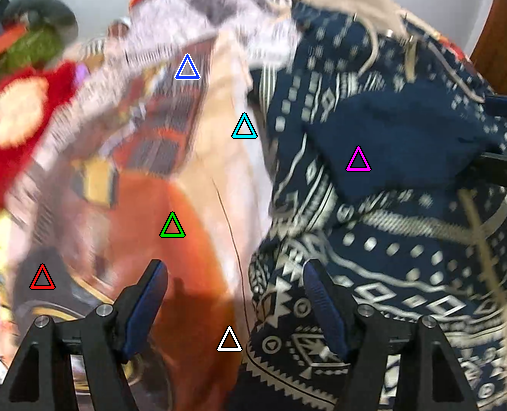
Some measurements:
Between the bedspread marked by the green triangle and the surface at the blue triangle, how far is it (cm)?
It comes to 19.2 cm.
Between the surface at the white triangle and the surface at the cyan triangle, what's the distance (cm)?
~19.8 cm
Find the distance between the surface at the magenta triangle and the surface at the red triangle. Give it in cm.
roughly 25.1 cm
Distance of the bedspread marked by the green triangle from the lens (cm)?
About 16.6 cm from the camera.
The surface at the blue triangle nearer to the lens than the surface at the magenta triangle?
No.
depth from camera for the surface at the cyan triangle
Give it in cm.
That's 23.1 cm.
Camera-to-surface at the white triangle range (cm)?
Depth: 16.0 cm.
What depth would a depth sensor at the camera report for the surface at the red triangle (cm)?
The depth is 10.7 cm.
